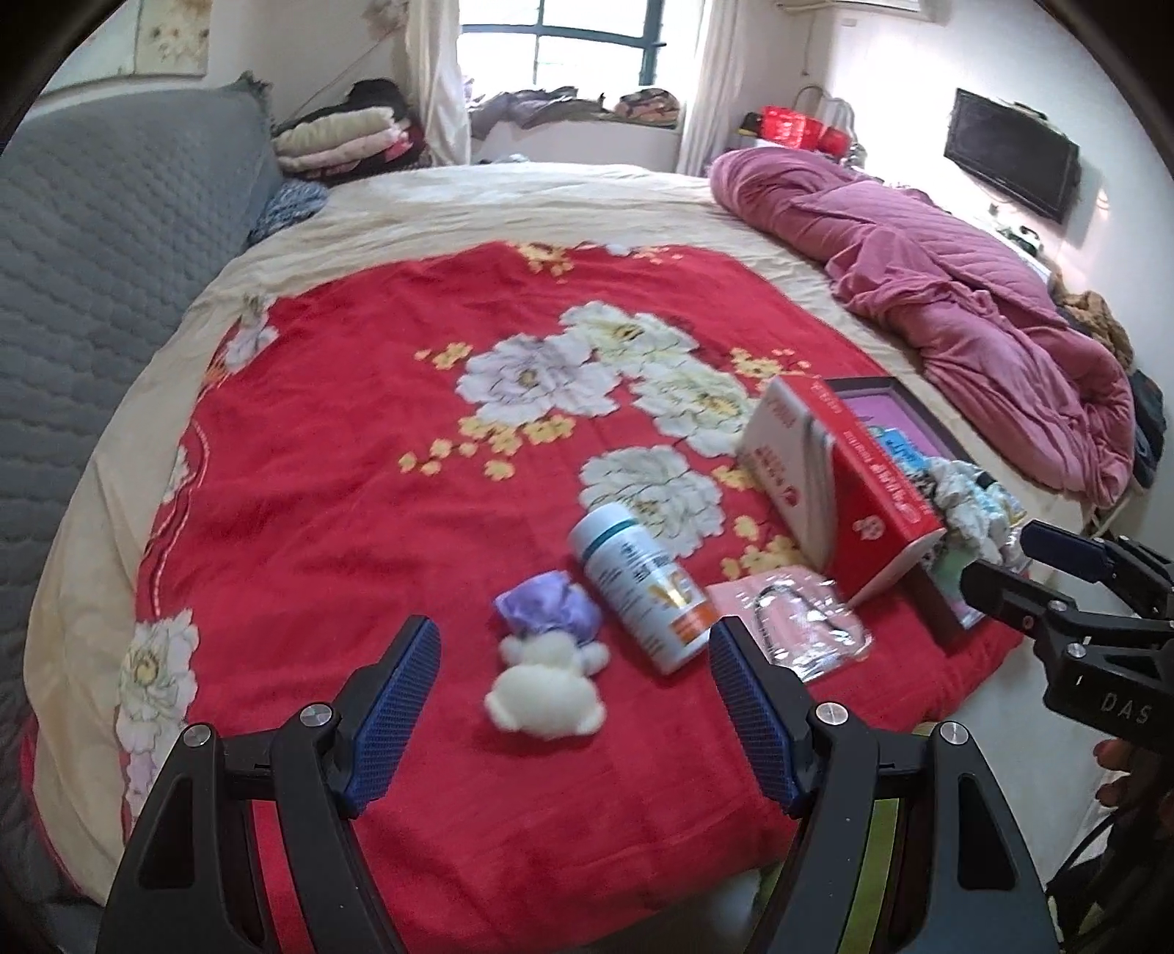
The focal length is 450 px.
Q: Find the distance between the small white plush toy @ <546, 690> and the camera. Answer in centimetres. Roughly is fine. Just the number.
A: 22
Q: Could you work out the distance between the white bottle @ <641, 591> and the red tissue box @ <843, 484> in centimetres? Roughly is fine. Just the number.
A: 16
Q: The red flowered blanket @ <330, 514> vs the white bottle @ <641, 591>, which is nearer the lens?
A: white bottle
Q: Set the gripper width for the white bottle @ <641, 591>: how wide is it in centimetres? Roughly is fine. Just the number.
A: 5
